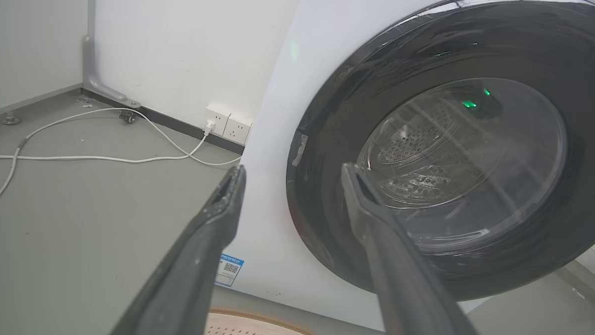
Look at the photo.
### Depth estimate for the spot at (91, 46), please.
86 centimetres

### Of the two, the spot at (147, 262) and the spot at (285, 70), which one is farther back?
the spot at (147, 262)

### Relative to the camera, is the spot at (355, 68) nearer than the spot at (386, 191)? Return a boolean.
true

### Find the depth of the spot at (441, 18).
24 centimetres

### Please report the distance between the lens and the spot at (294, 247).
48 centimetres

### In three-dimensional space, how far apart are the spot at (91, 46) and the spot at (441, 18)?
114 centimetres

### Please give distance of the spot at (294, 247) from the spot at (285, 70).
33 centimetres

